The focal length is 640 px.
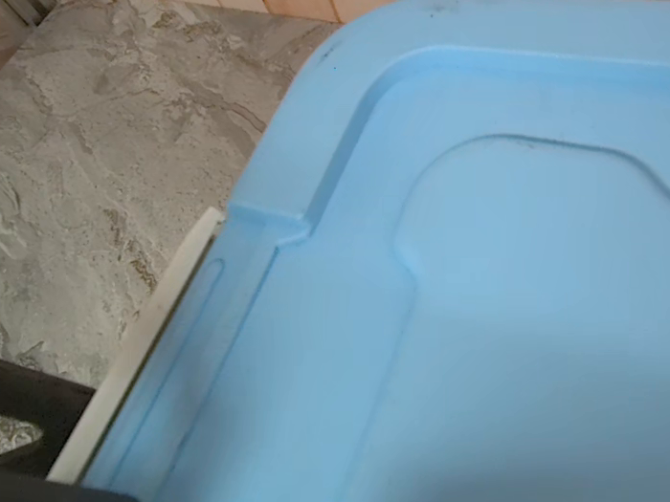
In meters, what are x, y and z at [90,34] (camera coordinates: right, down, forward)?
(-0.195, -0.170, 0.585)

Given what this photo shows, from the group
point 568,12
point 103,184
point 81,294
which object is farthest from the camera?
point 103,184

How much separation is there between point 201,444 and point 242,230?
0.151ft

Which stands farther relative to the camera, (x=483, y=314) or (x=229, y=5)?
(x=229, y=5)

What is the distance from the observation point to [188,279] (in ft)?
0.522

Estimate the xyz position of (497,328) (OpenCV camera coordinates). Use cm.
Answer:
(3.1, 1.4, 11.8)

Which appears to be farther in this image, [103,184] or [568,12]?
[103,184]

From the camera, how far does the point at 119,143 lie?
49.6cm

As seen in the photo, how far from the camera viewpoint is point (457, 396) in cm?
11.5

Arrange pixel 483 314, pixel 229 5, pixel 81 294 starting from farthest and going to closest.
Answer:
pixel 229 5
pixel 81 294
pixel 483 314

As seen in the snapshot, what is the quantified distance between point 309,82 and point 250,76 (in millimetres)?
323

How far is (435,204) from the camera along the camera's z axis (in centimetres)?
13.8

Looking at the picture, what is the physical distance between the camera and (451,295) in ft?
0.410

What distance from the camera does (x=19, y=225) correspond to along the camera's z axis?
1.614 feet

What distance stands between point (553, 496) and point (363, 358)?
0.149 ft

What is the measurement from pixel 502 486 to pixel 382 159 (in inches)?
2.98

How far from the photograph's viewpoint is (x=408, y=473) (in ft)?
0.369

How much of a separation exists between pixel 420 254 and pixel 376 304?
0.044 feet

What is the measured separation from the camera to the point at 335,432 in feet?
0.409

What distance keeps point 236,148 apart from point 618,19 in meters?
0.333

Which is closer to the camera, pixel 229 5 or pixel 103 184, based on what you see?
pixel 103 184

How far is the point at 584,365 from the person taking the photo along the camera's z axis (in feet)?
0.351

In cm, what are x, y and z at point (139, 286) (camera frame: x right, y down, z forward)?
(-11.1, 1.9, 41.8)
